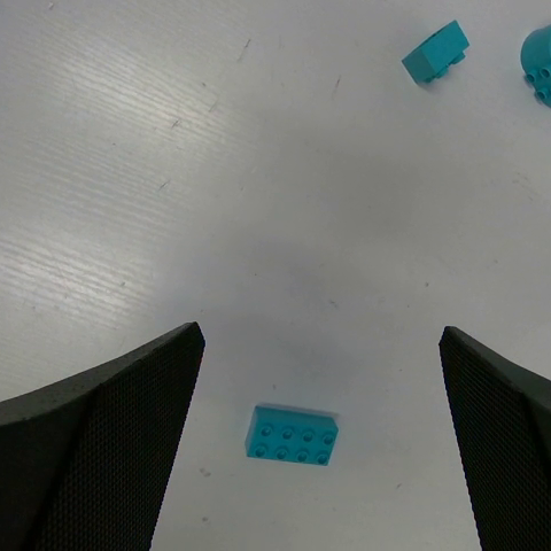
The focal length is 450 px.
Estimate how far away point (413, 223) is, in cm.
33.8
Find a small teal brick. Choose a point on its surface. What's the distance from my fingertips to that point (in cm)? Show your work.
Where the fingertips would meet: pixel (319, 331), depth ≈ 14.9 cm
Small teal brick: pixel (284, 435), depth ≈ 32.4 cm
Forward = object depth − fingertip depth = 32.4 − 14.9 = 17.5 cm
Right of the fingertips ≈ -3.2 cm
Down from the fingertips ≈ 9.6 cm
Distance = √(forward² + right² + down²) = √(17.5² + (-3.2)² + 9.6²) = 20.2 cm
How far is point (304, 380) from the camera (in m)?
0.34
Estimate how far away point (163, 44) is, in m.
0.27
